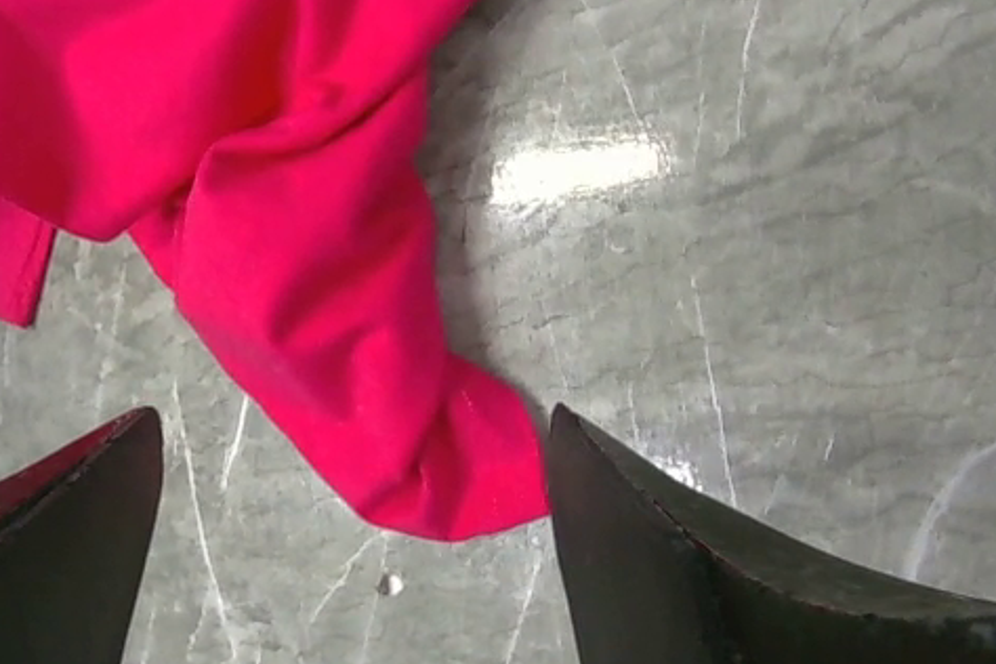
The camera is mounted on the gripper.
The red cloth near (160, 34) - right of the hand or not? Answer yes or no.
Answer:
no
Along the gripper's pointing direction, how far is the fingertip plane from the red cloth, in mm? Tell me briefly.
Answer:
About 159 mm along the axis.
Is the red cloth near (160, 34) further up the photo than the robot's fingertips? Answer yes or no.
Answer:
Yes.
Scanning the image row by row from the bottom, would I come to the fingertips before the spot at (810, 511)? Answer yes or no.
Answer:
No.
